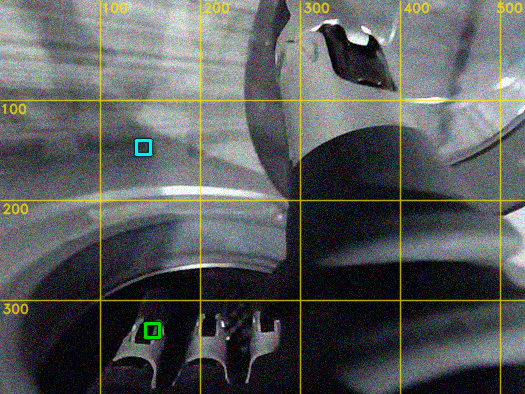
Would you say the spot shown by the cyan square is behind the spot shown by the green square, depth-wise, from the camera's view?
Yes
